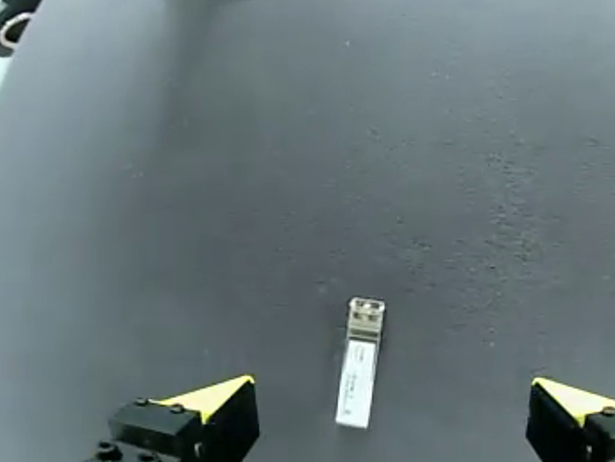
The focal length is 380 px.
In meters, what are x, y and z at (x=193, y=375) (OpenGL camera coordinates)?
(-0.059, -0.069, -0.172)

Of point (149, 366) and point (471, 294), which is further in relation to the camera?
point (149, 366)

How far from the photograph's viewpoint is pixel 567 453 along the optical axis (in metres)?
0.062

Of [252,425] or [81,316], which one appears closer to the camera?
[252,425]

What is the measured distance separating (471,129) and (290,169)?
8.9 cm

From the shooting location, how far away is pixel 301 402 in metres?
0.158

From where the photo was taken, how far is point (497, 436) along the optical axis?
0.134 m

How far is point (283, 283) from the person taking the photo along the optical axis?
6.68 inches

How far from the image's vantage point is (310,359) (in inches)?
6.32

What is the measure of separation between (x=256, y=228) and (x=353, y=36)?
0.115 meters

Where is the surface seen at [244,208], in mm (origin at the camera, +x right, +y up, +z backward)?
(-31, 11, -181)

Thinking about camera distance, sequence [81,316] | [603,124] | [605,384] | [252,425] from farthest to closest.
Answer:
[81,316] > [603,124] > [605,384] > [252,425]

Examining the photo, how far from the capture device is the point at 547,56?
16.0 centimetres

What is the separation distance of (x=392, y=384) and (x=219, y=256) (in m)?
0.099

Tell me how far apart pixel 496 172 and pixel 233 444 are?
153 millimetres

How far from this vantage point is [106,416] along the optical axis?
180 mm

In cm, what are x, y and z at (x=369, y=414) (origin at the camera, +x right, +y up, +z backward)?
(2.4, -8.0, -14.9)

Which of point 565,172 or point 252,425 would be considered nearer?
point 252,425

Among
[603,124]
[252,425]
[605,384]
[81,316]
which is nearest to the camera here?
[252,425]

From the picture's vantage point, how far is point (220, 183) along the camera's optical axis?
187 millimetres

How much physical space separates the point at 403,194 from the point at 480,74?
3.07 inches

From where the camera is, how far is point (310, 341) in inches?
6.38

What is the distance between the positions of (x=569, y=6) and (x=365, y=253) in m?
0.201
